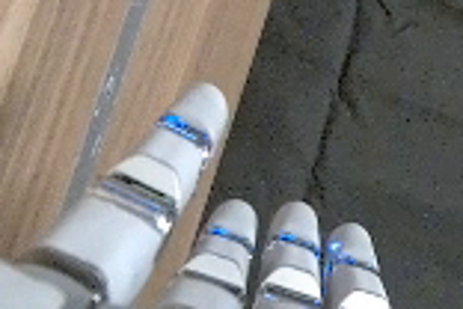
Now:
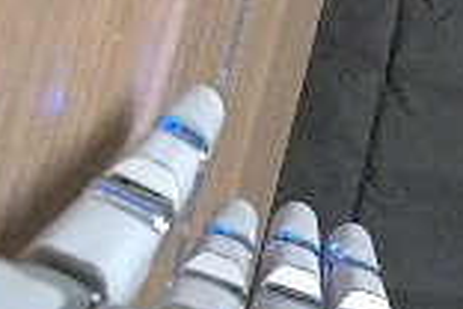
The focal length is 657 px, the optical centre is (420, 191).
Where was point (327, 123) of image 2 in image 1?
[273, 130]
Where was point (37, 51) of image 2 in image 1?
out of view
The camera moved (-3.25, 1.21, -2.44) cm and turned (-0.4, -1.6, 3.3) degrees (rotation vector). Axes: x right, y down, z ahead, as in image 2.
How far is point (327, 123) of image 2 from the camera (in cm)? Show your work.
Same point in image 1: (273, 130)
Lens distortion: small, but non-square pixels can throw off triangulation
Depth ≈ 64.1 cm
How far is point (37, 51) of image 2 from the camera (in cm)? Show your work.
Same point in image 1: out of view, so can't triangulate
Depth ≈ 13.8 cm
